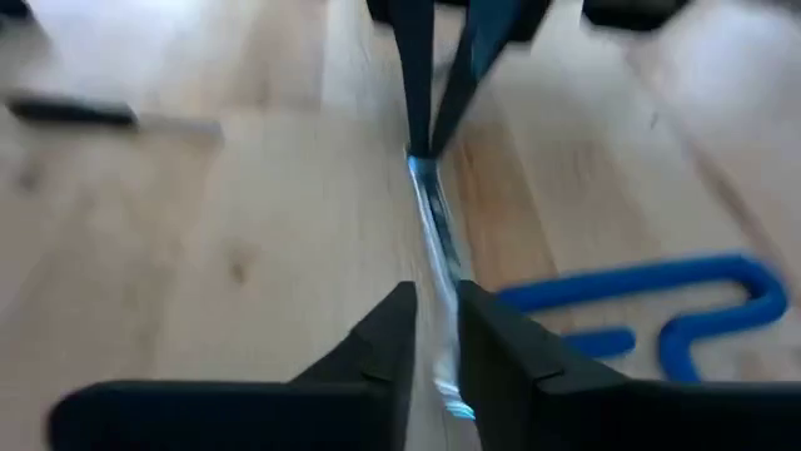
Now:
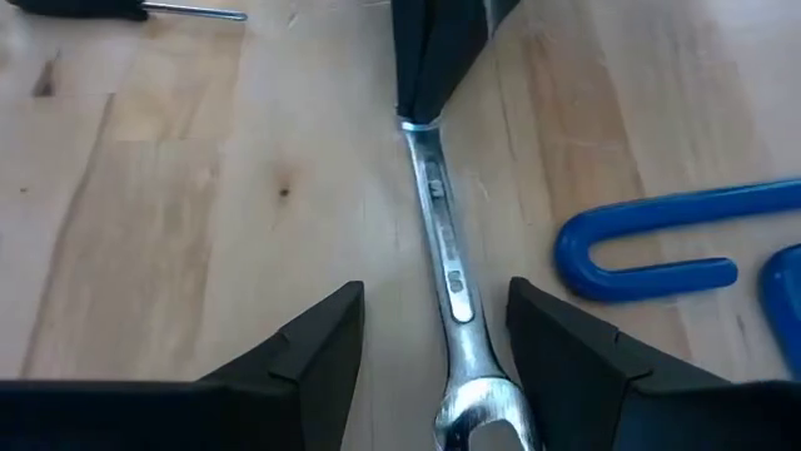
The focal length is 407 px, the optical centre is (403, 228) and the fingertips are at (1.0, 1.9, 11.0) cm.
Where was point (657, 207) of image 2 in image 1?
[568, 282]
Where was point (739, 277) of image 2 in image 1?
[638, 342]
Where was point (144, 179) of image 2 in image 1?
[106, 260]
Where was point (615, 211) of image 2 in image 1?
[532, 286]
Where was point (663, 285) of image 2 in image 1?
[578, 349]
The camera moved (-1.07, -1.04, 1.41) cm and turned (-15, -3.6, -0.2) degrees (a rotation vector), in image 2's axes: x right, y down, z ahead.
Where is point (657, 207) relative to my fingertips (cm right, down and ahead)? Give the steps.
In image 1: (568, 282)
Lens distortion: small
Without the rotation = (568, 282) rotated by (15, 3.6, 0.2) degrees = (599, 175)
Shift in x = 599 - 657 = -58 px
Pixels from centre = 599 - 403 = 196 px
Depth = (focal length * move right - pixels from centre * move ahead) / shift = (407 * (-1.07) - 196 * 1.41) / (-58) = (-435.49 - 276.36) / (-58) = -711.85 / (-58) = 12.3 cm
Right of the camera = (x - centre x) * depth / focal length = (657 - 403) * 12.3 / 407 = 7.7 cm
Down from the camera = (y - centre y) * depth / focal length = (207 - 228) * 12.3 / 407 = -0.6 cm
From the fingertips = (right, down, depth) - fingertips = (7.7, -0.6, 12.3) - (1.0, 1.9, 11.0) = (6.7, -2.5, 1.3) cm
Is that point where the fingertips would close? no
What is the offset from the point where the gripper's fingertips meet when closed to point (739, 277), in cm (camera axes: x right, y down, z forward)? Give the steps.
In image 1: (638, 342)
Lens distortion: small
Without the rotation = (638, 342) rotated by (15, 3.6, 0.2) degrees = (663, 236)
Shift in x = 663 - 739 = -76 px
Pixels from centre = 663 - 403 = 260 px
Depth = (focal length * move right - pixels from centre * move ahead) / shift = (407 * (-1.07) - 260 * 1.41) / (-76) = (-435.49 - 366.6) / (-76) = -802.09 / (-76) = 10.6 cm
Right of the camera: about 8.9 cm
Down from the camera: about 1.3 cm
From the fingertips = (right, down, depth) - fingertips = (8.9, 1.3, 10.6) - (1.0, 1.9, 11.0) = (7.9, -0.6, -0.4) cm
Is that point where the fingertips would close? no
